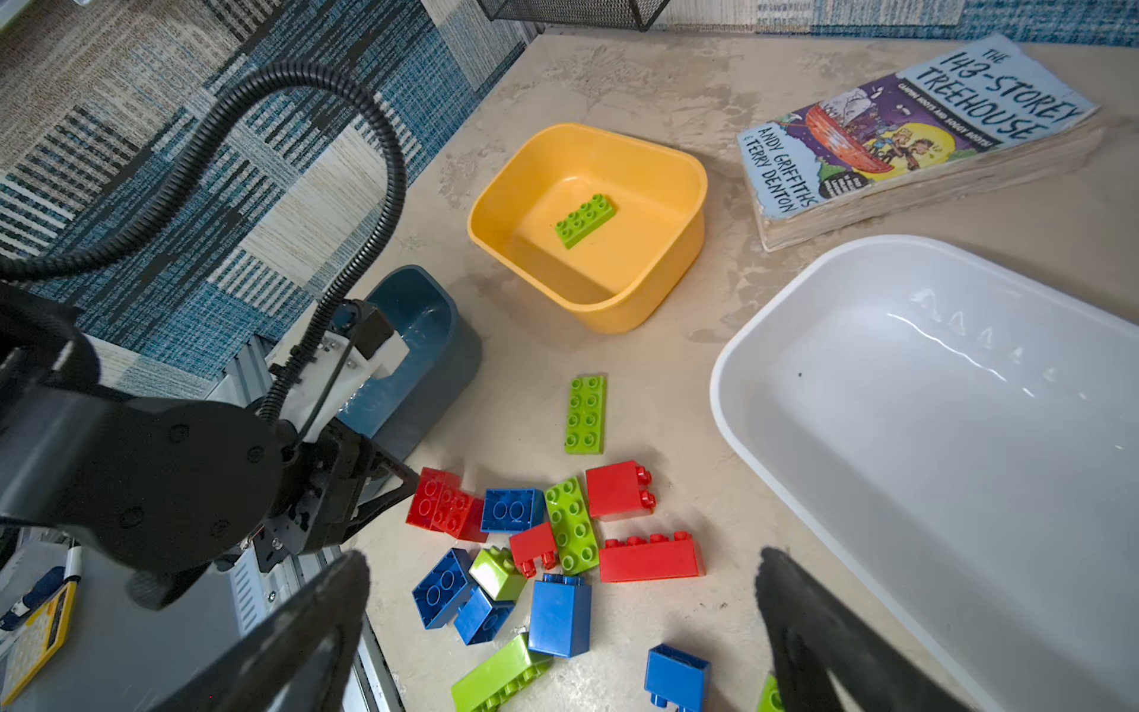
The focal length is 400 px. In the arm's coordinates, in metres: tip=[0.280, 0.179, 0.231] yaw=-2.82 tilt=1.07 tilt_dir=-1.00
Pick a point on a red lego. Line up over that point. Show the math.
Red lego: pixel (658, 559)
Going straight down, the gripper lands at: (700, 606)
Offset right in the picture ≈ -0.017 m
Offset up in the picture ≈ 0.024 m
Picture right, in the arm's axes = (cos(yaw), sin(yaw)) = (cos(-2.82), sin(-2.82)) = (-0.949, -0.316)
Picture up, in the arm's axes = (-sin(yaw), cos(yaw)) = (0.316, -0.949)
Move = offset right · picture right + offset up · picture up = -0.017 · (-0.949, -0.316) + 0.024 · (0.316, -0.949) = (0.024, -0.017) m
Target = tip + move = (0.280, 0.179) + (0.024, -0.017) = (0.304, 0.162) m
Distance to move = √(0.024² + (-0.017)²) = 0.029 m
Lined up before moving (within 0.02 m)? 0.029 ≥ 0.02, so no
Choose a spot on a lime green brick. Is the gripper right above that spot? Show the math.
Lime green brick: pixel (575, 540)
Going straight down, the gripper lands at: (700, 606)
Offset right in the picture ≈ -0.083 m
Offset up in the picture ≈ 0.040 m
Picture right, in the arm's axes = (cos(yaw), sin(yaw)) = (cos(-2.82), sin(-2.82)) = (-0.949, -0.316)
Picture up, in the arm's axes = (-sin(yaw), cos(yaw)) = (0.316, -0.949)
Move = offset right · picture right + offset up · picture up = -0.083 · (-0.949, -0.316) + 0.040 · (0.316, -0.949) = (0.091, -0.012) m
Target = tip + move = (0.280, 0.179) + (0.091, -0.012) = (0.371, 0.167) m
Distance to move = √(0.091² + (-0.012)²) = 0.092 m
Lined up (within 0.02 m)? 0.092 ≥ 0.02, so no
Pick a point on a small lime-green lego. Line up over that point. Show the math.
Small lime-green lego: pixel (587, 218)
Going straight down, the gripper lands at: (700, 606)
Offset right in the picture ≈ -0.062 m
Offset up in the picture ≈ 0.349 m
Picture right, in the arm's axes = (cos(yaw), sin(yaw)) = (cos(-2.82), sin(-2.82)) = (-0.949, -0.316)
Picture up, in the arm's axes = (-sin(yaw), cos(yaw)) = (0.316, -0.949)
Move = offset right · picture right + offset up · picture up = -0.062 · (-0.949, -0.316) + 0.349 · (0.316, -0.949) = (0.169, -0.312) m
Target = tip + move = (0.280, 0.179) + (0.169, -0.312) = (0.449, -0.133) m
Distance to move = √(0.169² + (-0.312)²) = 0.355 m
Lined up before moving (within 0.02 m)? 0.355 ≥ 0.02, so no
